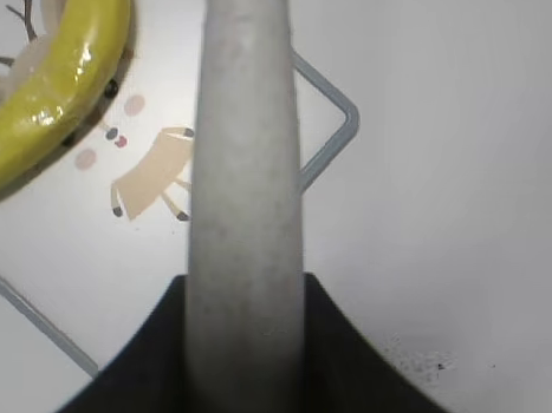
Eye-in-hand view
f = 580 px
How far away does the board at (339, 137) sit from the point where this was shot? Around 34.8 cm.
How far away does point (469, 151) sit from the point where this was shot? Around 35.2 cm.
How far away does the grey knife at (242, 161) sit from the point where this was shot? Around 8.8 cm.
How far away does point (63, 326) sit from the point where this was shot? Around 34.8 cm.
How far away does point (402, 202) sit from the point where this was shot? Around 35.2 cm.
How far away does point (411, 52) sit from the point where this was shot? Around 35.2 cm.
